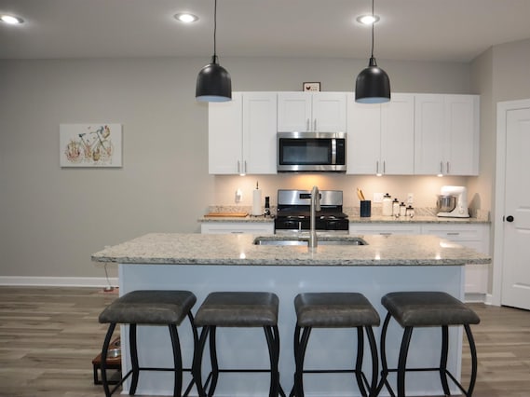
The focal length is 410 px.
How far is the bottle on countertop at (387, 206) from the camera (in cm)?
467.6
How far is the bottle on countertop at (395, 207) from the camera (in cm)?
467.2
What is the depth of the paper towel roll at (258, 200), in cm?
455.1
